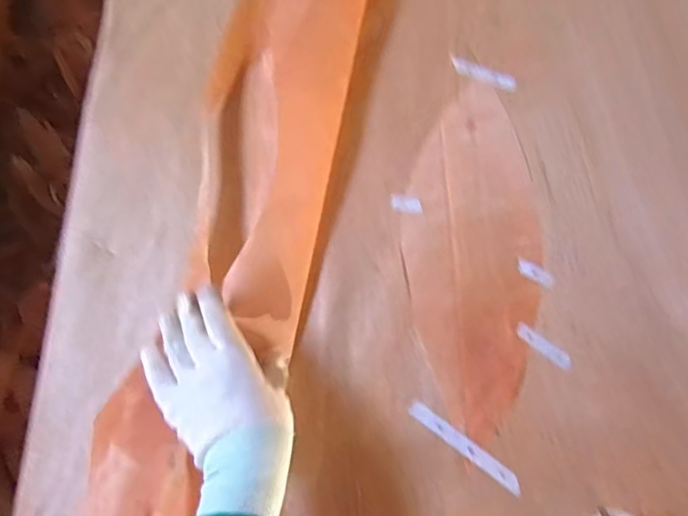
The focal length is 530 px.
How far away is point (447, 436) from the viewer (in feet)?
1.550

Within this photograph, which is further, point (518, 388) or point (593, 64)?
point (593, 64)

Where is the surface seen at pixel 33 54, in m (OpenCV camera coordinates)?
(-0.891, -0.586, 1.569)

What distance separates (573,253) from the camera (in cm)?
53.2

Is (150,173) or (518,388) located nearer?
(518,388)

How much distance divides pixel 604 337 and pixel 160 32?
1.953ft

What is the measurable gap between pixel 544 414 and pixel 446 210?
216 mm

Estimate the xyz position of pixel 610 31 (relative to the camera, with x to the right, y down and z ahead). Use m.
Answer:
(0.312, -0.265, 0.614)

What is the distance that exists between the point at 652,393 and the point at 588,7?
45.0cm

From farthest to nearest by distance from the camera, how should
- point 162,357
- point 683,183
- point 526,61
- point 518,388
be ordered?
point 526,61
point 683,183
point 518,388
point 162,357

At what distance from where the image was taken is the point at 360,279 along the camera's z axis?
1.690ft

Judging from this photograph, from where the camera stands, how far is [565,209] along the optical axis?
0.550 meters

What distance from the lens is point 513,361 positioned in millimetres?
497

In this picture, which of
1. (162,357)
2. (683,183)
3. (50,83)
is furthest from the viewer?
(50,83)

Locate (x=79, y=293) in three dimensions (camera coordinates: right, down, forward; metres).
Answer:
(-0.253, 0.034, 0.521)

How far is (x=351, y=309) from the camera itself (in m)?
0.506

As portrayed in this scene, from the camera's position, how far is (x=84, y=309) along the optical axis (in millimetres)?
516

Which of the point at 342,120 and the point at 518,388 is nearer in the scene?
the point at 518,388

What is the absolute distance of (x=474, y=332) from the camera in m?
0.503

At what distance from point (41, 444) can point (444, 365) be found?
364mm

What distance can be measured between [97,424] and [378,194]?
0.335m

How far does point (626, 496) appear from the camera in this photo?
1.514 ft

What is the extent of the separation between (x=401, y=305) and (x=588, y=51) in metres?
0.379
